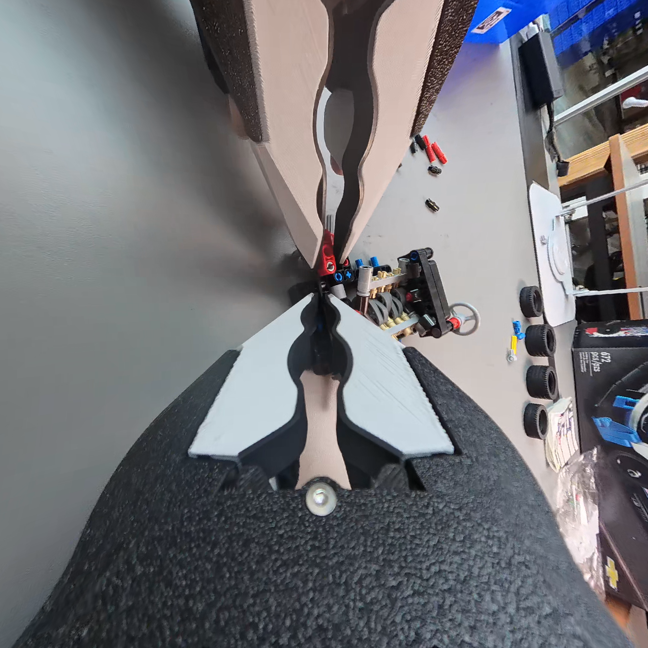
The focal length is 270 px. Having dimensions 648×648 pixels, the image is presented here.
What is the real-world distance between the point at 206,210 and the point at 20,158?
6.5cm

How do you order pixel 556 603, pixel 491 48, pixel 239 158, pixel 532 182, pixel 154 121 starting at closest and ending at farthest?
pixel 556 603
pixel 154 121
pixel 239 158
pixel 491 48
pixel 532 182

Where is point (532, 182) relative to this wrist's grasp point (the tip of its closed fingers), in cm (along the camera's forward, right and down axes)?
(27.8, 32.9, -21.0)

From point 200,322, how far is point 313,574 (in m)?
0.11

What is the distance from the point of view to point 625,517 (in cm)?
41.5

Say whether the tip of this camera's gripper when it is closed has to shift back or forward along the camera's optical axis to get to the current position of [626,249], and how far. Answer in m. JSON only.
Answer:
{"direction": "forward", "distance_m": 1.065}

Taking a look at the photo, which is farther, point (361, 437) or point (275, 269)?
point (275, 269)

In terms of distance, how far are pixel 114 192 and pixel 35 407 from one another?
0.09 meters

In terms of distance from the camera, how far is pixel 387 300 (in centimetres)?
16.0

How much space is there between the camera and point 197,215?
0.14 m

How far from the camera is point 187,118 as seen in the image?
0.14 m

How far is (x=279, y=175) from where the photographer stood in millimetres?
103

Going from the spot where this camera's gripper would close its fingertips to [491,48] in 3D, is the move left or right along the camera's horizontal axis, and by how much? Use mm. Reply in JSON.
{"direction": "right", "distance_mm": 231}

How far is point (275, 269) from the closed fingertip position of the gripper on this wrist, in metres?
0.03

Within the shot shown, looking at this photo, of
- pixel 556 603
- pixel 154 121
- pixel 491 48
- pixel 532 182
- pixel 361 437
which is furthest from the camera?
pixel 532 182

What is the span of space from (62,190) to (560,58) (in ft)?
17.58

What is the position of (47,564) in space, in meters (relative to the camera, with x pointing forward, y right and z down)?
(0.096, -0.098, 0.085)

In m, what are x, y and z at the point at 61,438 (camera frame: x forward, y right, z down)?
(0.101, -0.098, 0.043)

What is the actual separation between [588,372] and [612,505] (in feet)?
0.68

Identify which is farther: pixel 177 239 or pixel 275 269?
pixel 275 269

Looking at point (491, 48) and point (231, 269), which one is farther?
point (491, 48)

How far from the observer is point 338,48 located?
10.3 cm

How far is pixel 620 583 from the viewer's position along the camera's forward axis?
413 millimetres

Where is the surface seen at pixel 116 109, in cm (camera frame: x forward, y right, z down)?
(12.0, -9.1, -9.5)

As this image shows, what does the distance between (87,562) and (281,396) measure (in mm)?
47

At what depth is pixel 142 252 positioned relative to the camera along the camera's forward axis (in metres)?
0.12

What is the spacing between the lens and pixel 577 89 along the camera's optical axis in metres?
3.52
